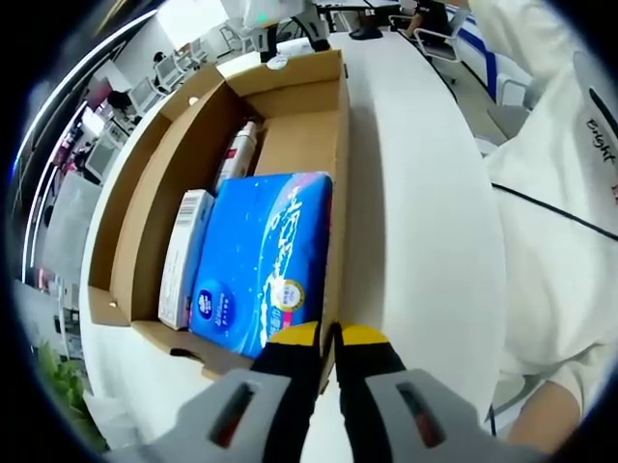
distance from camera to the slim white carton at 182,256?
approx. 0.132 meters
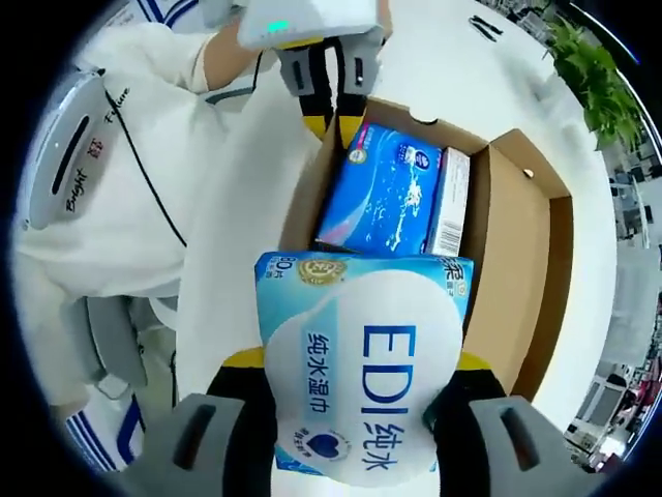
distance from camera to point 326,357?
approx. 0.068 meters
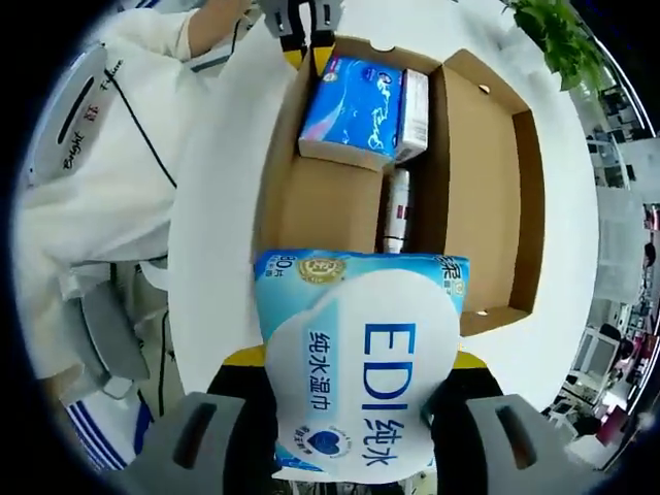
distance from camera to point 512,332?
approx. 0.308 meters
